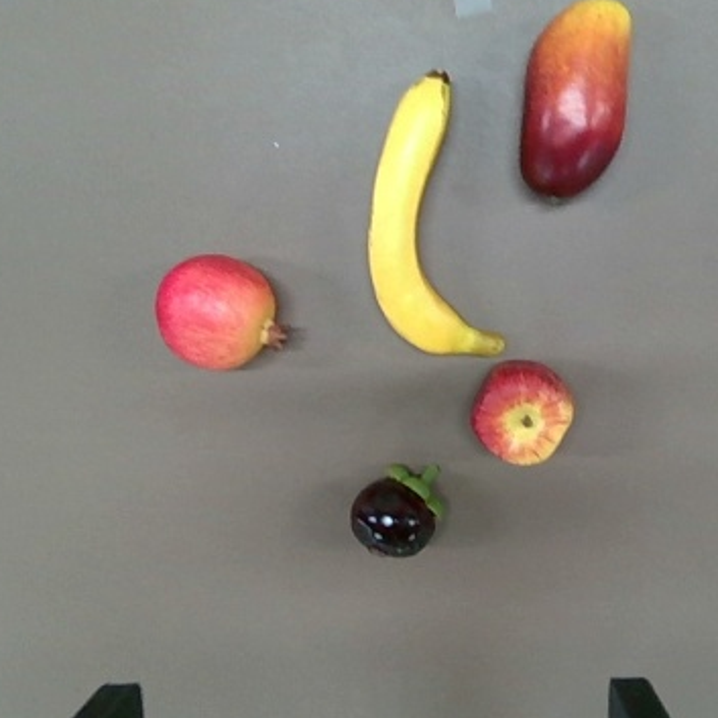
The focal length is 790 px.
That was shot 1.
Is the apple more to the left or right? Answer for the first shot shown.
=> right
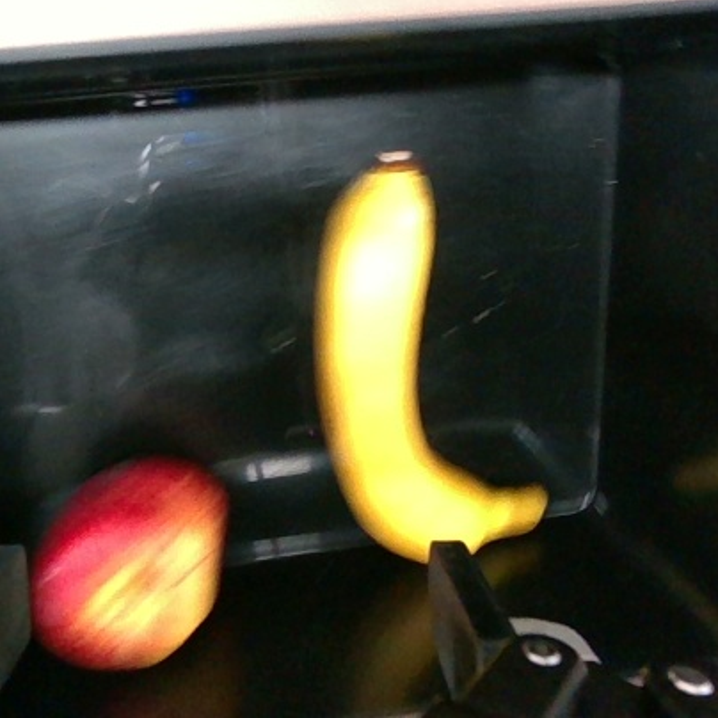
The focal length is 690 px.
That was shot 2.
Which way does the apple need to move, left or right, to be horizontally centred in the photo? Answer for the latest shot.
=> right
